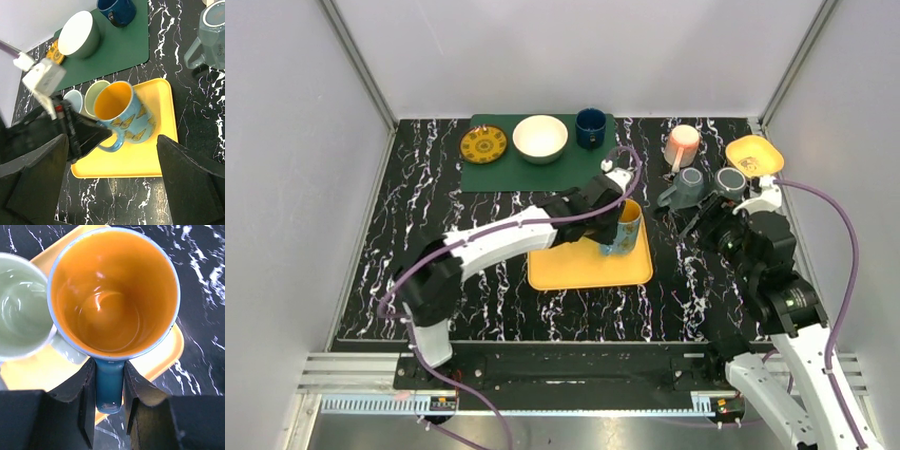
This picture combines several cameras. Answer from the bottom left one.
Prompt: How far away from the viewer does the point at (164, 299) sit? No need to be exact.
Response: 0.13 metres

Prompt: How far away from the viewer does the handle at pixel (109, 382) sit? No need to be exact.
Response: 0.13 metres

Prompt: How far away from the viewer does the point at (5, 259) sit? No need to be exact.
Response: 0.15 metres

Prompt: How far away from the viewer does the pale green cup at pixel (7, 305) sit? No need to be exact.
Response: 0.22 metres

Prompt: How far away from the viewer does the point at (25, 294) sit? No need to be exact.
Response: 0.23 metres

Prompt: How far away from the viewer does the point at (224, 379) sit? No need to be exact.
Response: 0.30 metres

